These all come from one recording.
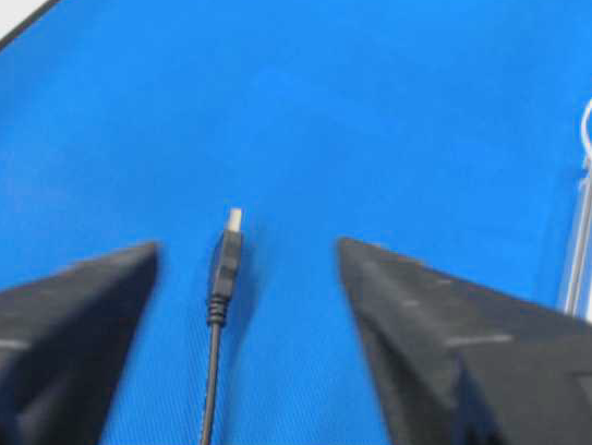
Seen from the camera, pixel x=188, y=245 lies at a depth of 27.2 centimetres.
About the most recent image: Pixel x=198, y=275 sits 26.5 centimetres from the camera.
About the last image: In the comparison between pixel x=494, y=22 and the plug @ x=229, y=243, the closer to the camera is the plug @ x=229, y=243.
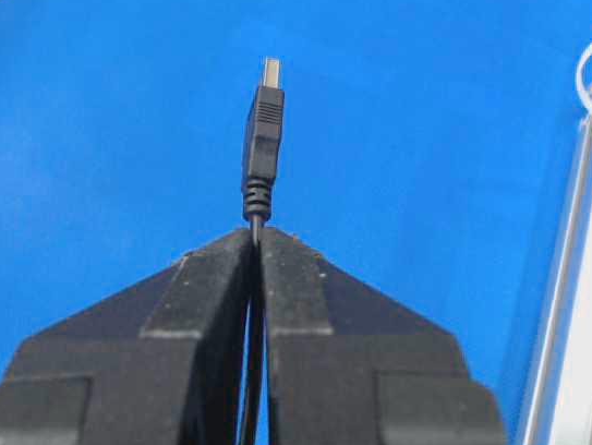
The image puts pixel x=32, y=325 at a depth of 24.7 centimetres.
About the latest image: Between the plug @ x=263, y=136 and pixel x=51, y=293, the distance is 12.7 centimetres.
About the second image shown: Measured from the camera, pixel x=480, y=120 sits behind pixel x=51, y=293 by 5.8 centimetres.
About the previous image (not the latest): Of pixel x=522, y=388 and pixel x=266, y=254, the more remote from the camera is pixel x=266, y=254.
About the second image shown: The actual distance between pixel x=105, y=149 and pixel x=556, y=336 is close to 18.6 centimetres.
